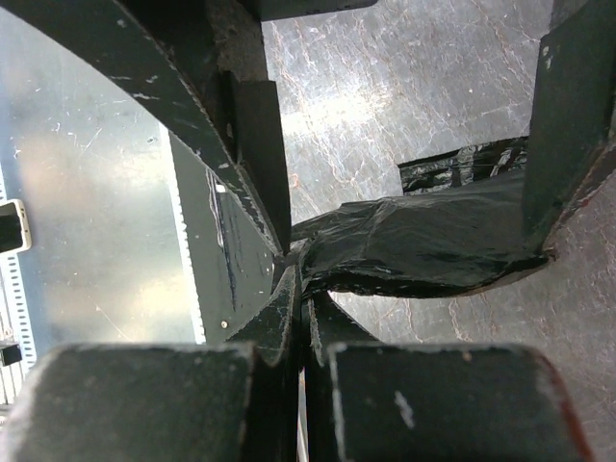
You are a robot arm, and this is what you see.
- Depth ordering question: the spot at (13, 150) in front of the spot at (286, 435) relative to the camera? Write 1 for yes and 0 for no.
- 0
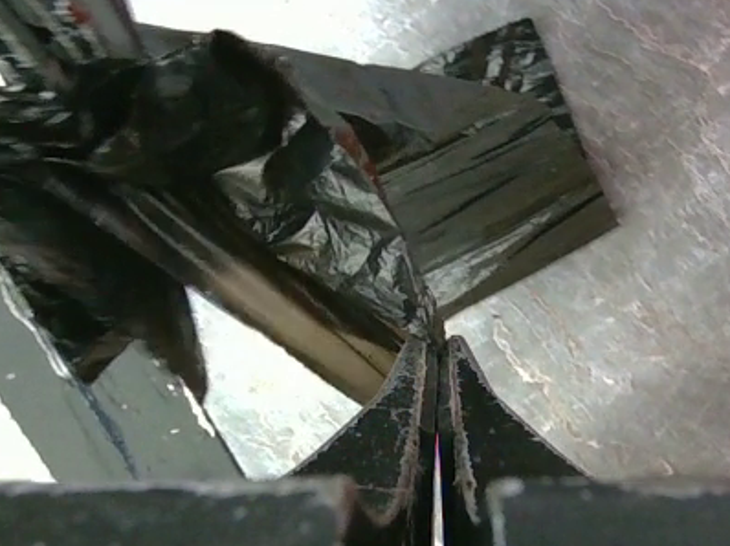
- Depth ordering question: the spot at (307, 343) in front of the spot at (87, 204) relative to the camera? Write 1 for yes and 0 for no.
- 0
